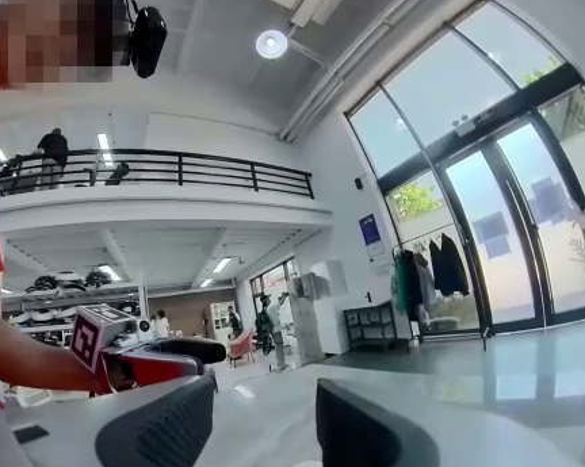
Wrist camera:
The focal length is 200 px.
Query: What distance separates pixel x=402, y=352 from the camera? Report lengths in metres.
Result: 2.143 metres
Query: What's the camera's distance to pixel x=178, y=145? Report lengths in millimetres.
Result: 2990 millimetres
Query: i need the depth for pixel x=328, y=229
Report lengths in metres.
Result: 3.776 metres
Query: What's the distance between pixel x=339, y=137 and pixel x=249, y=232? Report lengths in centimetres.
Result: 238.2 centimetres
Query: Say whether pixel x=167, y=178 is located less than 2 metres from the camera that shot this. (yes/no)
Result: no
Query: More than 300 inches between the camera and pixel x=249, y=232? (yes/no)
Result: no
